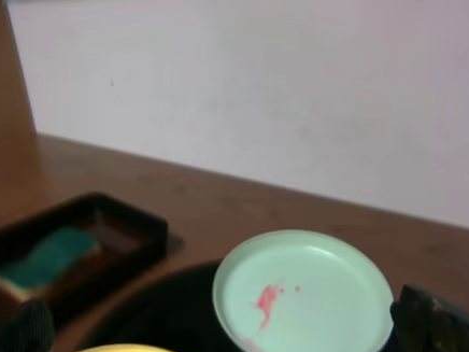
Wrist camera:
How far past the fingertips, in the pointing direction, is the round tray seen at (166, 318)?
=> 21.1 cm
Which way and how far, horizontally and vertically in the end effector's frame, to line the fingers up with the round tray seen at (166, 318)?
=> left by 5.3 cm, then down by 20.6 cm
